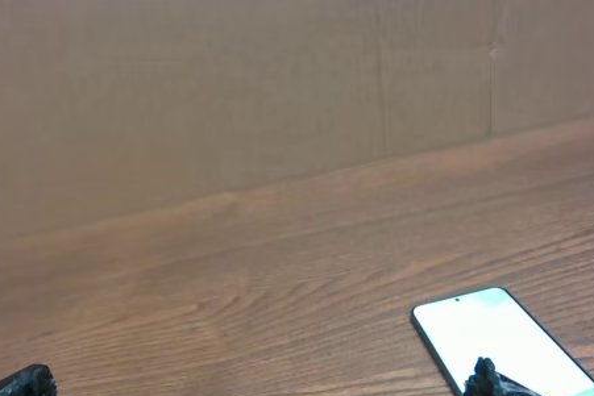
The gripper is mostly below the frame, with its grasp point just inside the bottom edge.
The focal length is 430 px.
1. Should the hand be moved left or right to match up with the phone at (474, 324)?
Right, as far as I can tell.
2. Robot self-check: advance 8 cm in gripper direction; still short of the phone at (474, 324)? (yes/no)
yes
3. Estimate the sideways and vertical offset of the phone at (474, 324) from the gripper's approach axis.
Shift 15.1 cm to the right and 12.1 cm down.
